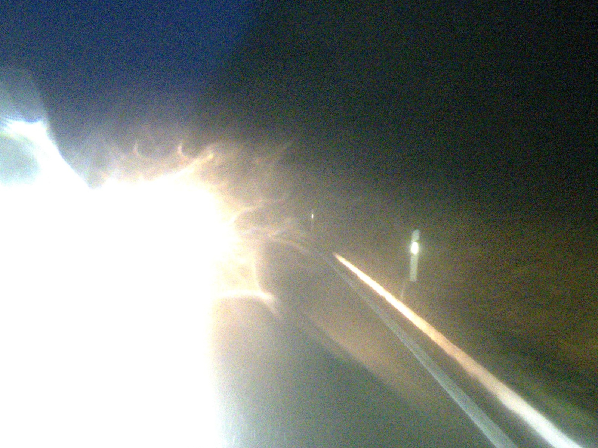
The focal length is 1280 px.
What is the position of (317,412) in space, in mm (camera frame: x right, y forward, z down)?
(138, 9573, 1402)

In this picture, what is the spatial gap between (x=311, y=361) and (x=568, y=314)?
401 centimetres

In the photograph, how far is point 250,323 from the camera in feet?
54.3

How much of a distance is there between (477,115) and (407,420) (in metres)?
29.0

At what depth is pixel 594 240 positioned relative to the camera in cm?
2111

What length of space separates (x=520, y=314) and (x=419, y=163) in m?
29.5

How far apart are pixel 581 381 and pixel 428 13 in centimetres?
3275

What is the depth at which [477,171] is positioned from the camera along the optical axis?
36969 mm

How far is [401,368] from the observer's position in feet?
38.2

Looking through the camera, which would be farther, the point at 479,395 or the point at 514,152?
the point at 514,152

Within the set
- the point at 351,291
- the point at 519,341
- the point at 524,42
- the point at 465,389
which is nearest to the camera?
the point at 465,389

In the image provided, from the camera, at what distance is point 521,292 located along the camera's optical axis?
19379 mm

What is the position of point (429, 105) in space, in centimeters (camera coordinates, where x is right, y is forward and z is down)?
(458, 4508, -415)

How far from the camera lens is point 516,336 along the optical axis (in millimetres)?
14167

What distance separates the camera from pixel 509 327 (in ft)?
51.3

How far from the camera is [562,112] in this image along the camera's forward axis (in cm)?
2988

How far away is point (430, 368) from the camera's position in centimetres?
1213

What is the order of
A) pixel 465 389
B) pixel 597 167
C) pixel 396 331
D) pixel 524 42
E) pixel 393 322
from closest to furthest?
pixel 465 389
pixel 396 331
pixel 393 322
pixel 597 167
pixel 524 42

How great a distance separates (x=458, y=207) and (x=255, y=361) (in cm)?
2304

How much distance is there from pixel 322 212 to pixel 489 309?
41250mm

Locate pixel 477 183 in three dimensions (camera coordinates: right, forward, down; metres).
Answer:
(5.09, 36.59, -1.15)

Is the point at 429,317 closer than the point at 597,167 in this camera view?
Yes

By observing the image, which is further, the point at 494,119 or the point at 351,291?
the point at 494,119
